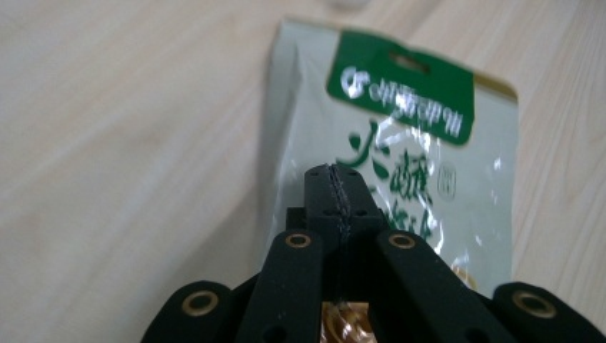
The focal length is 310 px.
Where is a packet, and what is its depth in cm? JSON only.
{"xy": [379, 110], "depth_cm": 15.2}
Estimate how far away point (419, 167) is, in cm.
14.7
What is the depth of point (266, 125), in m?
0.146
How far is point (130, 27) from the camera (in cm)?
15.1
